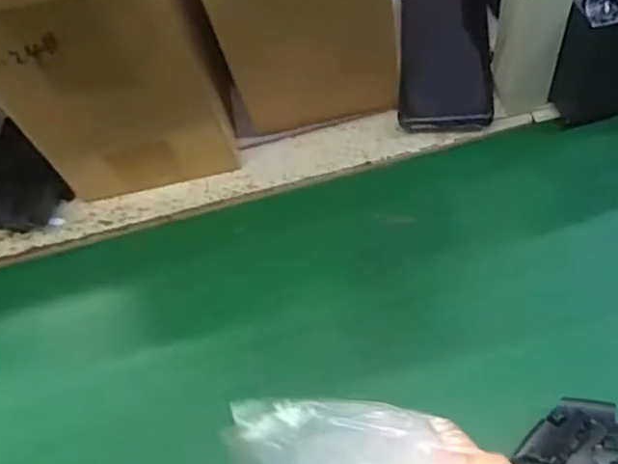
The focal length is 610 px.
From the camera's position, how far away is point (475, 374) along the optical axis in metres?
0.42

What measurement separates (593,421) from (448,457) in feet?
0.62

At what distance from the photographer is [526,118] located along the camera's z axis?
520 millimetres

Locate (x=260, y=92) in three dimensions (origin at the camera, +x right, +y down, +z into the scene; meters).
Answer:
(-0.032, -0.106, 0.524)

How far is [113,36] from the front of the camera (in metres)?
0.42

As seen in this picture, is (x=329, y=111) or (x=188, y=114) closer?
(x=188, y=114)

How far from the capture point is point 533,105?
51.9cm

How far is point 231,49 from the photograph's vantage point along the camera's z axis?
1.615ft

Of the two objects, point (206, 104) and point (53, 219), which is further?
point (53, 219)

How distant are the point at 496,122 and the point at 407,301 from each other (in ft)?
0.59

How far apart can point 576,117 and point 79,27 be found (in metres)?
0.35

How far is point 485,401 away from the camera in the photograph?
405 mm

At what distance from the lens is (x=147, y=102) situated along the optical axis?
47.7 cm

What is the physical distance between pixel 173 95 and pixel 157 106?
0.053 ft

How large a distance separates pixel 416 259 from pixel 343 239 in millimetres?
60

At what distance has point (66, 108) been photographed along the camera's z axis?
47.2 cm

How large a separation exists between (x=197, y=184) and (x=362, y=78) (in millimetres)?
161

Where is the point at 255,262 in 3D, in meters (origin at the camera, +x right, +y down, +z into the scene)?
(-0.037, 0.027, 0.492)

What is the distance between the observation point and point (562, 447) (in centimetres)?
36.6

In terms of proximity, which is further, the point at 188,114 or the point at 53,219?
the point at 53,219

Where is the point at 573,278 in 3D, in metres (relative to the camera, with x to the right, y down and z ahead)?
(0.206, 0.035, 0.446)
